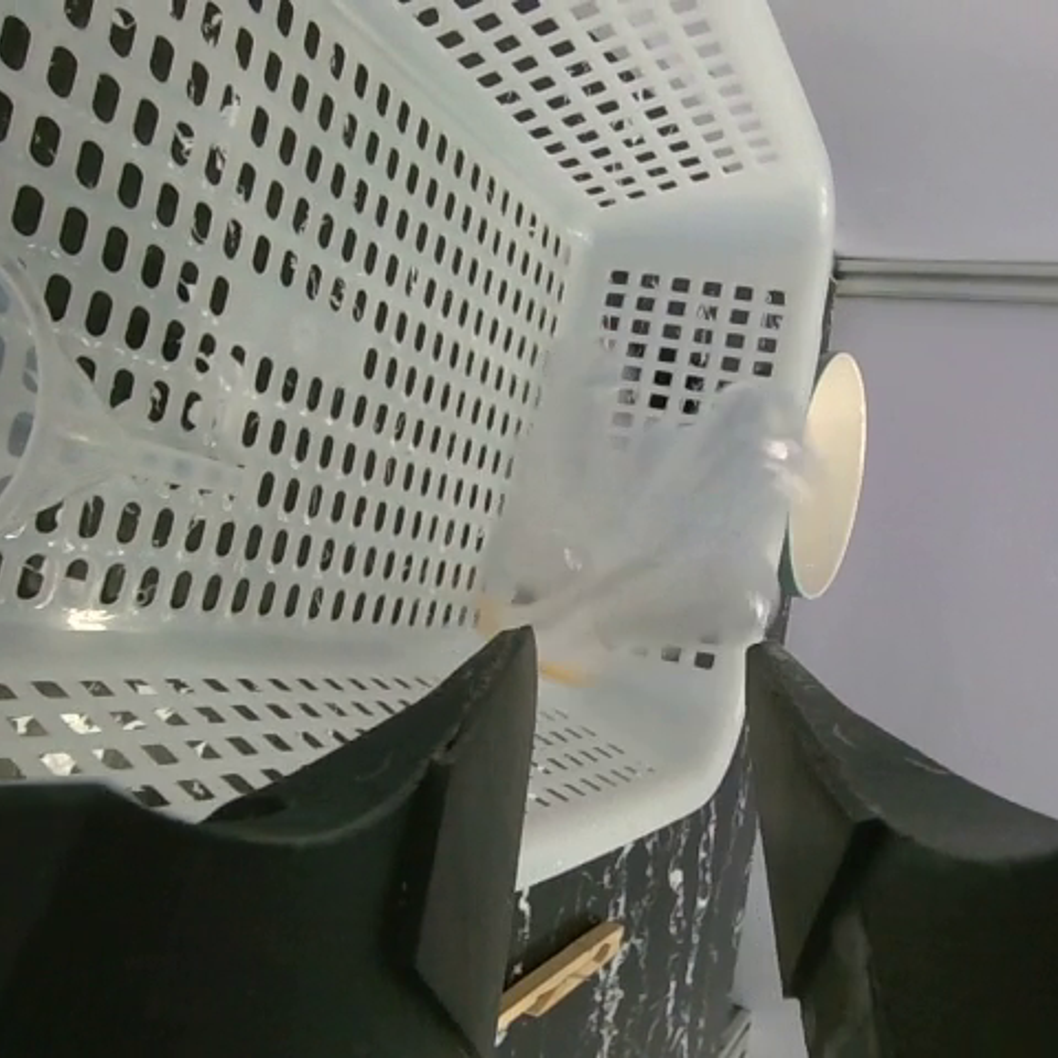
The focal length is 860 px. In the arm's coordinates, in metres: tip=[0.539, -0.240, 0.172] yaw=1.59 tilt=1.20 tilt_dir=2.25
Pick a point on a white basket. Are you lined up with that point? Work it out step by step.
White basket: pixel (375, 203)
Spot straight below the gripper: (112, 540)
Error right in the image ~ 0.093 m
Error up in the image ~ 0.088 m
Image right, in the arm's axes = (cos(yaw), sin(yaw)) = (cos(1.59), sin(1.59)) = (-0.019, 1.000)
Image up, in the arm's axes = (-sin(yaw), cos(yaw)) = (-1.000, -0.019)
Move = error right * image right + error up * image up = 0.093 * (-0.019, 1.000) + 0.088 * (-1.000, -0.019) = (-0.090, 0.091) m
New position = tip + move = (0.539, -0.240) + (-0.090, 0.091) = (0.449, -0.149) m
Length of the move = sqrt((-0.090)**2 + 0.091**2) = 0.128 m
Lined up (within 0.02 m)? 0.128 >= 0.02, so no
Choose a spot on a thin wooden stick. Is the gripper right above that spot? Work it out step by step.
Thin wooden stick: pixel (543, 990)
Spot straight below the gripper: (112, 540)
Error right in the image ~ 0.177 m
Error up in the image ~ -0.280 m
Image right, in the arm's axes = (cos(yaw), sin(yaw)) = (cos(1.59), sin(1.59)) = (-0.019, 1.000)
Image up, in the arm's axes = (-sin(yaw), cos(yaw)) = (-1.000, -0.019)
Move = error right * image right + error up * image up = 0.177 * (-0.019, 1.000) + (-0.280) * (-1.000, -0.019) = (0.277, 0.182) m
New position = tip + move = (0.539, -0.240) + (0.277, 0.182) = (0.816, -0.058) m
Length of the move = sqrt(0.277**2 + 0.182**2) = 0.331 m
Lined up (within 0.02 m)? 0.331 >= 0.02, so no
